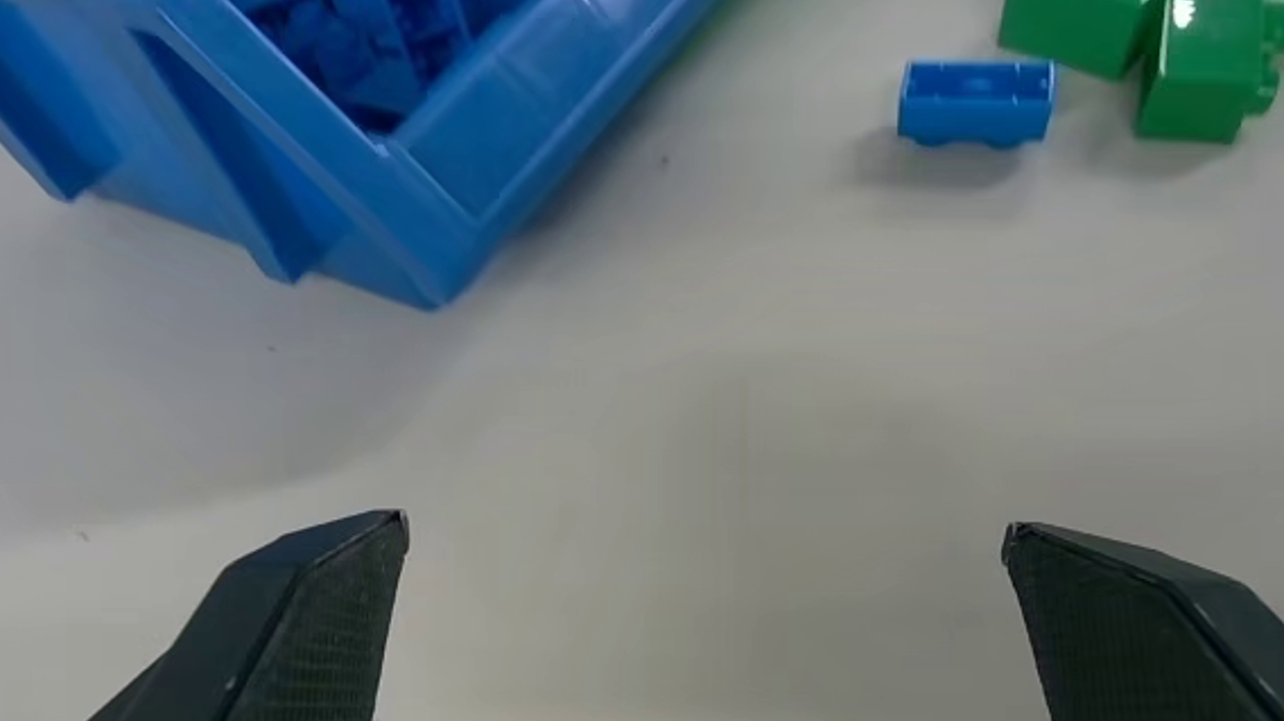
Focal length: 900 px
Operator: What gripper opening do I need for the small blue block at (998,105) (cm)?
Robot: Something like 1.7 cm.
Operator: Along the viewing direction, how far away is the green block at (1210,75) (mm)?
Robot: Maybe 187 mm.
